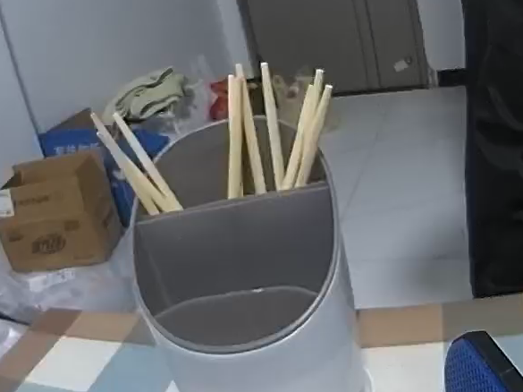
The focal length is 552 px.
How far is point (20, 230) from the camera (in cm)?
123.2
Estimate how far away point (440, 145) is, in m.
1.759
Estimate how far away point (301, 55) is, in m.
2.618
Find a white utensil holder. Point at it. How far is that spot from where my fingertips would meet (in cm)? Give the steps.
Where the fingertips would meet: at (224, 326), depth ≈ 12.9 cm
White utensil holder: at (263, 368), depth ≈ 24.3 cm
Forward = object depth - fingertip depth = 24.3 - 12.9 = 11.4 cm
Right of the fingertips ≈ 1.9 cm
Down from the fingertips ≈ 5.3 cm
Distance = √(forward² + right² + down²) = √(11.4² + 1.9² + 5.3²) = 12.7 cm
